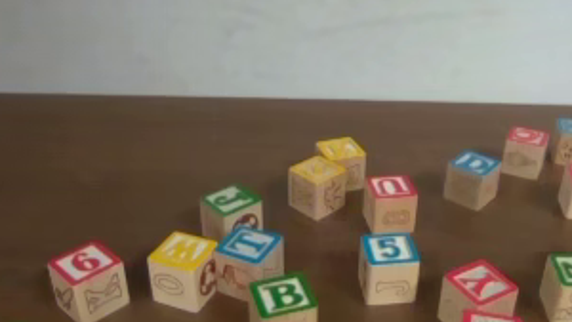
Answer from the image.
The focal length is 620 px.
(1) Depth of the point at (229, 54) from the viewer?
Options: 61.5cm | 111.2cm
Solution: 61.5cm
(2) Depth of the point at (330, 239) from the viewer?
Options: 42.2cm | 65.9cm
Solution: 42.2cm
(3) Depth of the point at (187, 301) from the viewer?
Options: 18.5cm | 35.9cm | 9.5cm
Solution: 35.9cm
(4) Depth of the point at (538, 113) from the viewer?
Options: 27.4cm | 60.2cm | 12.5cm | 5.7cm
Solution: 60.2cm
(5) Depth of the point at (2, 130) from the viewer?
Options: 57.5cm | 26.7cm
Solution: 57.5cm
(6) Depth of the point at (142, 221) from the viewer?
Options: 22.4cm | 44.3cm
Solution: 44.3cm
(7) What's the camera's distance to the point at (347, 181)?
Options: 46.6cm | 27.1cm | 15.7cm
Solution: 46.6cm
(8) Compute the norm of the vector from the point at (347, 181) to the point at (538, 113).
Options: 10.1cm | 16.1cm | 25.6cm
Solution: 25.6cm
